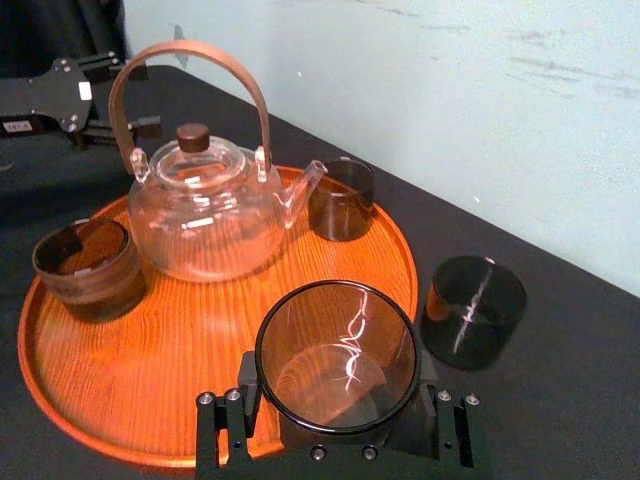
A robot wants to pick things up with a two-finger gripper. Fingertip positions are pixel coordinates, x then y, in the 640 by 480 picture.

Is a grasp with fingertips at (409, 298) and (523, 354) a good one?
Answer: Yes

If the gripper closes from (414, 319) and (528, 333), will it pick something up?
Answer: Yes

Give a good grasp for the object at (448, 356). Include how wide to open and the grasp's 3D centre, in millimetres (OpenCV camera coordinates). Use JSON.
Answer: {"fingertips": [[414, 291], [528, 337]], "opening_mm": 87, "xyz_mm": [110, 51, 296]}

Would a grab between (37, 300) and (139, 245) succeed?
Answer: Yes

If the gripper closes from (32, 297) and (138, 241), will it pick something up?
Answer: Yes

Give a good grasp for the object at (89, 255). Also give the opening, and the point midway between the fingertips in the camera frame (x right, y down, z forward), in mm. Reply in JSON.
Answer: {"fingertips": [[35, 297], [150, 249]], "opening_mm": 90, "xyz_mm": [-185, 21, 321]}

